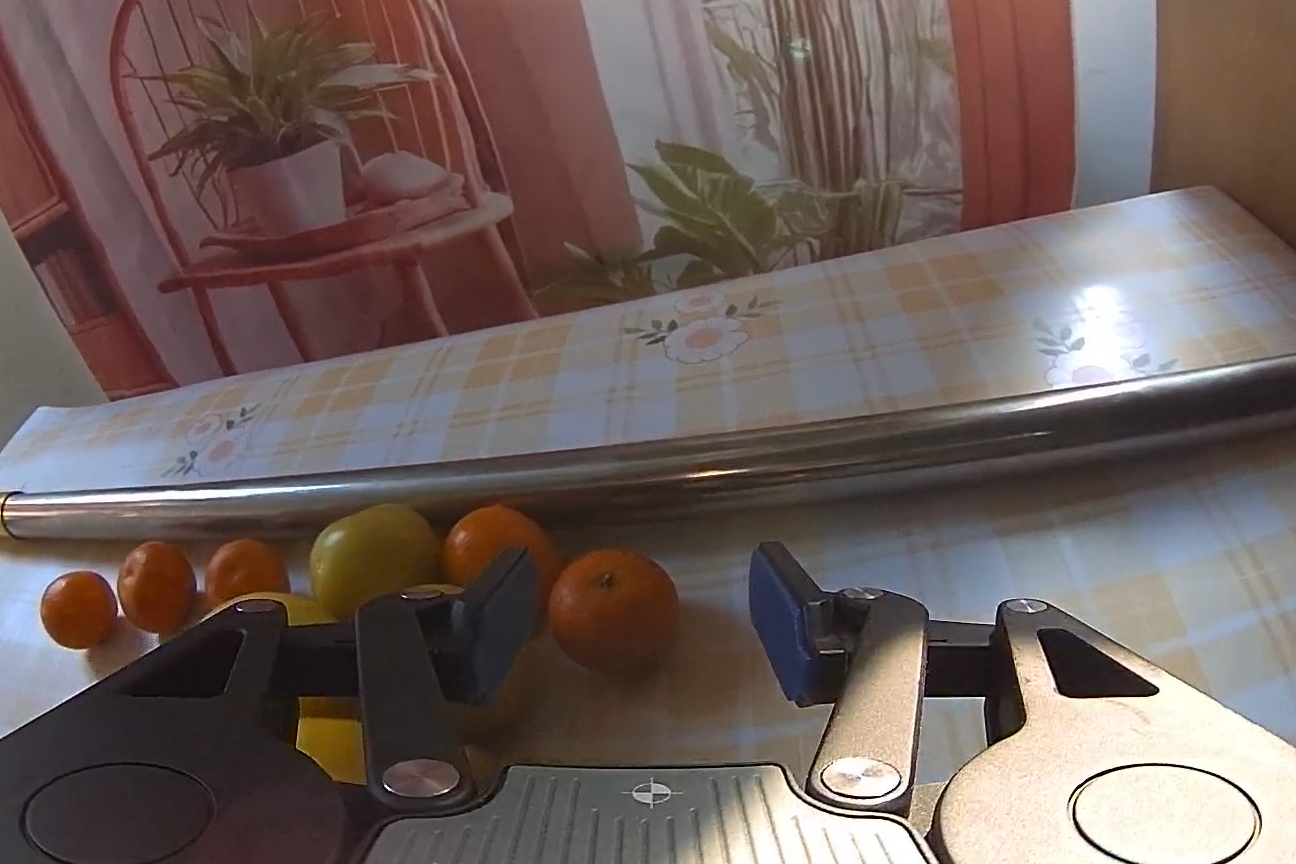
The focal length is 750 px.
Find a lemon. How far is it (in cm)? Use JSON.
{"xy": [368, 553], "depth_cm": 22.0}
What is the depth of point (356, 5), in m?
0.538
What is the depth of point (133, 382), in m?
0.851
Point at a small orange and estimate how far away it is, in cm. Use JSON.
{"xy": [613, 603], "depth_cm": 20.0}
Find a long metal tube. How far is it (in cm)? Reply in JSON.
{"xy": [1129, 418], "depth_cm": 20.6}
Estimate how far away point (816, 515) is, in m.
0.238
